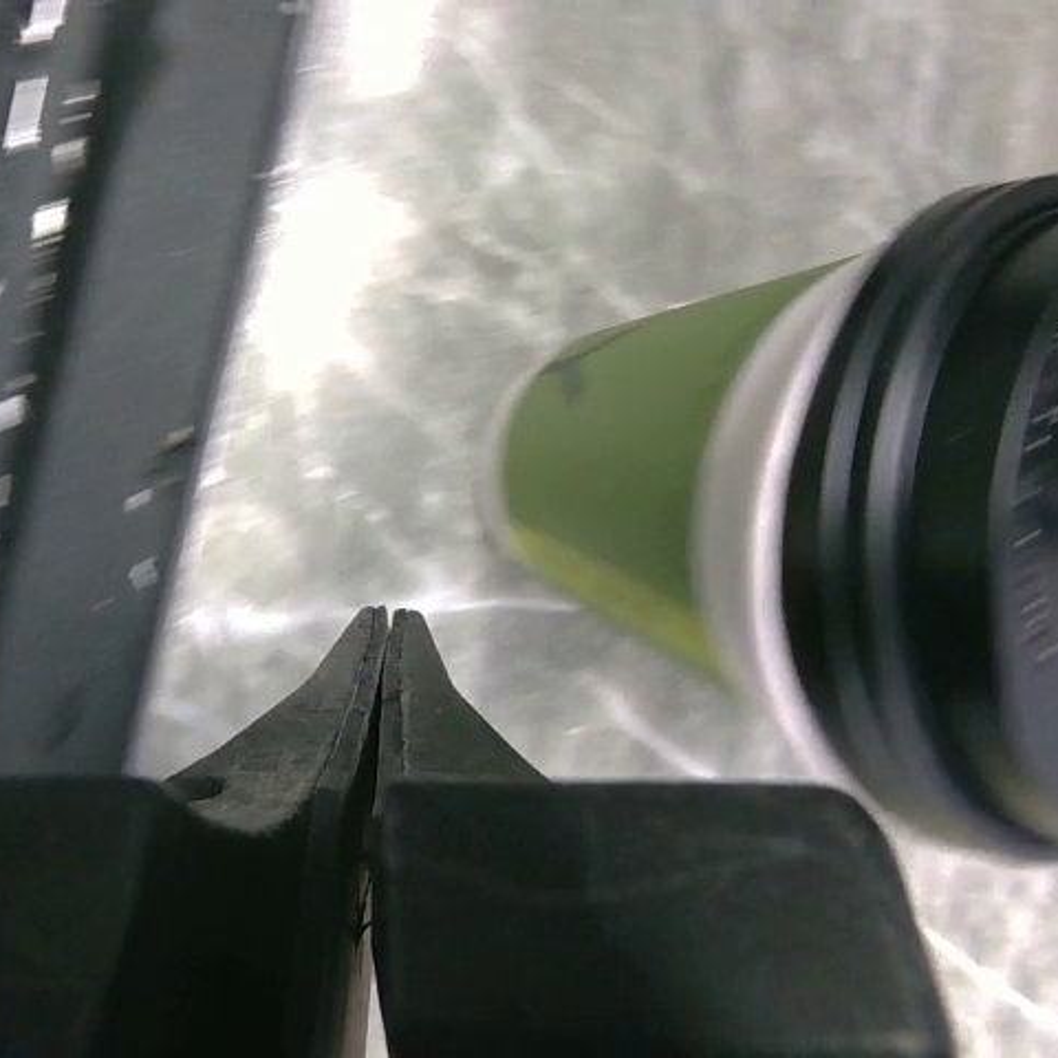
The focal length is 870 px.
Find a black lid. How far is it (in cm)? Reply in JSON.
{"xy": [948, 483], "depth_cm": 8.9}
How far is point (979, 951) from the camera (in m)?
0.296
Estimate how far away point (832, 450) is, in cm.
9.3
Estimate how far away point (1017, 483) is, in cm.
8.6
